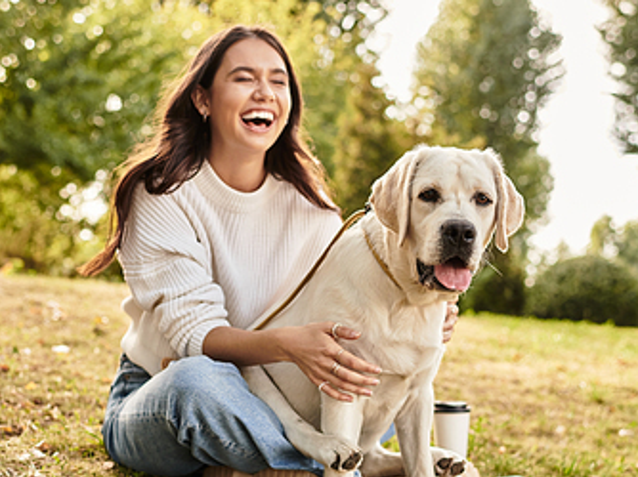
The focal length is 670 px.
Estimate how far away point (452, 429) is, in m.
3.31
